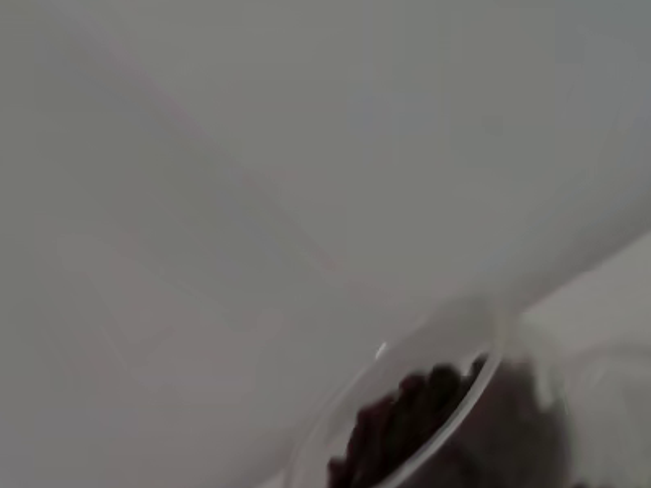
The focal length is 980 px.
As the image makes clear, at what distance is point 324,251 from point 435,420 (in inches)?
7.31

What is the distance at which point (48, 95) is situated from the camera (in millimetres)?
438

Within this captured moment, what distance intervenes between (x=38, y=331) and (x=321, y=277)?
15.0cm

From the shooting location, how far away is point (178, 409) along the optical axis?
0.522 metres

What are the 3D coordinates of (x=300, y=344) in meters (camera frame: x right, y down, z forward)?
(-0.013, 0.050, 0.493)

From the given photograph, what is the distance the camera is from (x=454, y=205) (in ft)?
1.461

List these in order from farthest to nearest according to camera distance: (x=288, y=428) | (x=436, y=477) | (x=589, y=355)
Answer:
(x=288, y=428), (x=589, y=355), (x=436, y=477)

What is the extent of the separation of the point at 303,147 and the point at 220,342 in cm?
11.8

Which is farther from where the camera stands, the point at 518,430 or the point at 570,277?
the point at 570,277

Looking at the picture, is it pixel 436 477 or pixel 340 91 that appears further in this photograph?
pixel 340 91

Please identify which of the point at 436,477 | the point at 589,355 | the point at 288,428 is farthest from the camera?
the point at 288,428

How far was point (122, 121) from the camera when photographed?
0.441m

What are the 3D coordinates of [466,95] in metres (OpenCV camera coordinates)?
(0.060, -0.064, 0.419)

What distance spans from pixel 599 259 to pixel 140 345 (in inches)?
9.07

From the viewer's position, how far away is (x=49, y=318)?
500 mm

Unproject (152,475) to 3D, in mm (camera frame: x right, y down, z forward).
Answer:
(-95, 128, 549)

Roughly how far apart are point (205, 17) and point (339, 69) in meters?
0.059

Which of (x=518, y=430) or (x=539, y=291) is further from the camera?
(x=539, y=291)

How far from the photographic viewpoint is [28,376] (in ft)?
1.710

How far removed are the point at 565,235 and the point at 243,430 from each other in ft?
0.659

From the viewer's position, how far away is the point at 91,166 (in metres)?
0.454

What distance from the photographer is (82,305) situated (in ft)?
1.622

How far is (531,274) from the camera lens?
45.7cm
